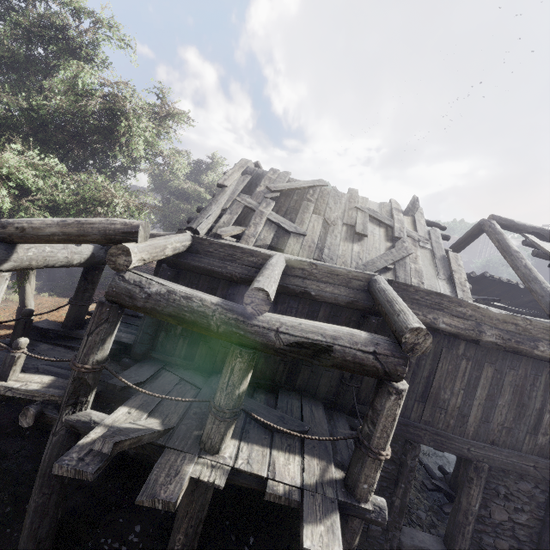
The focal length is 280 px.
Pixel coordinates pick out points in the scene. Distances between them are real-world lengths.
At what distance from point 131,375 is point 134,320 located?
3507 mm

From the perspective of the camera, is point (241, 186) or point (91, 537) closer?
point (91, 537)

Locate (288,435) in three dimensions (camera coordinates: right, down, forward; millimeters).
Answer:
(237, 2857, 4902)

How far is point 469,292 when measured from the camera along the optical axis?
7.16 m

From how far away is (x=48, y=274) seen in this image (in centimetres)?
1884

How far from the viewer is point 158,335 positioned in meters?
6.47

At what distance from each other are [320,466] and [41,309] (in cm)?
1629

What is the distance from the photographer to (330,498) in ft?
12.8

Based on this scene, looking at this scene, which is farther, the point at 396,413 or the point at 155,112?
the point at 155,112

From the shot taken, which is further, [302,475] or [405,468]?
[405,468]

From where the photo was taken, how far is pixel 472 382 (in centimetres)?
600

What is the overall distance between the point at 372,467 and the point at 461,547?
4.74 meters

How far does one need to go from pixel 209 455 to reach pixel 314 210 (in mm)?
7061

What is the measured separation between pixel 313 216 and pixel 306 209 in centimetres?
35

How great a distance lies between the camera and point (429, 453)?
1113cm

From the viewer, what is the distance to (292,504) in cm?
381

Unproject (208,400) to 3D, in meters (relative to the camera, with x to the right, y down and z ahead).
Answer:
(-1.03, 1.95, 4.27)

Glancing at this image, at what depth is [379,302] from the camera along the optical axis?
16.3ft

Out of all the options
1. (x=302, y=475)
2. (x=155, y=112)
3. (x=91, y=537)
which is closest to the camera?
(x=302, y=475)

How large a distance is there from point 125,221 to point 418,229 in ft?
27.5

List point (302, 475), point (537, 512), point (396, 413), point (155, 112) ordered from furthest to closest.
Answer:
point (155, 112) > point (537, 512) > point (302, 475) > point (396, 413)

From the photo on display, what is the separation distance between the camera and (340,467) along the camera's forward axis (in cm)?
450

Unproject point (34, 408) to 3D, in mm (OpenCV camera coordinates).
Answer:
(-3661, 2037, 4191)
